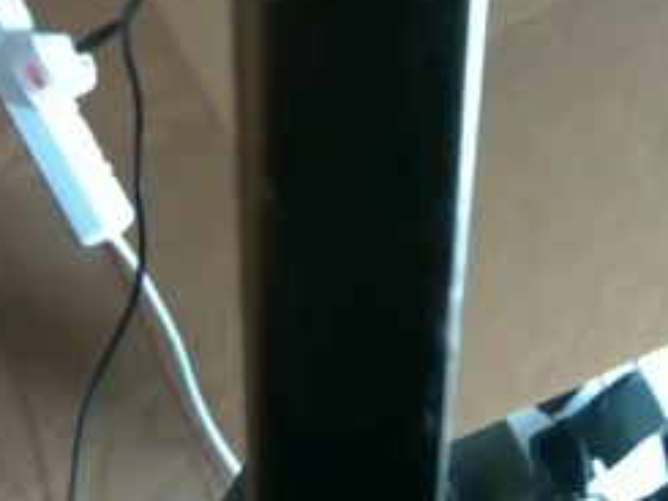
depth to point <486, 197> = 98.4 centimeters
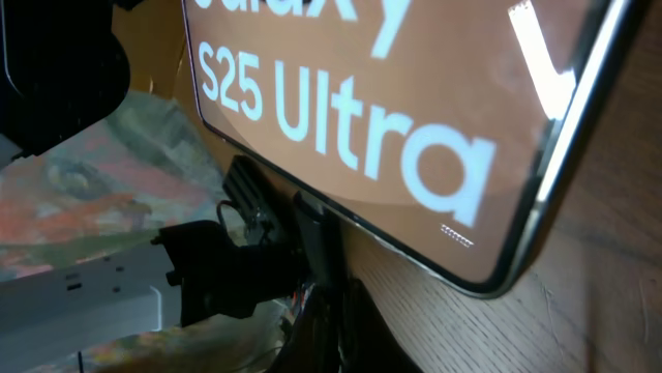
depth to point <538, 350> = 23.8 centimeters
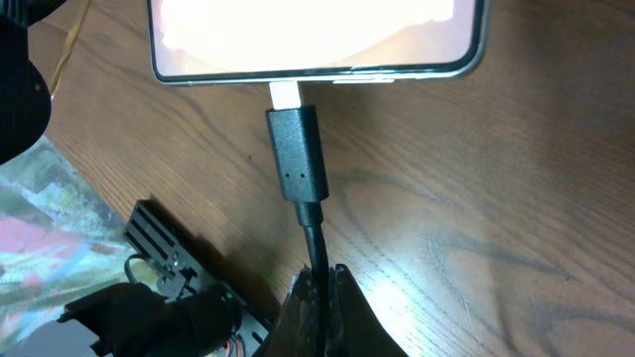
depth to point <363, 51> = 6.0 centimeters
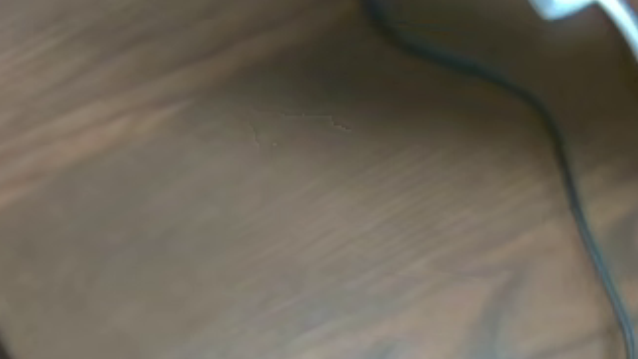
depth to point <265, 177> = 37.6 centimeters
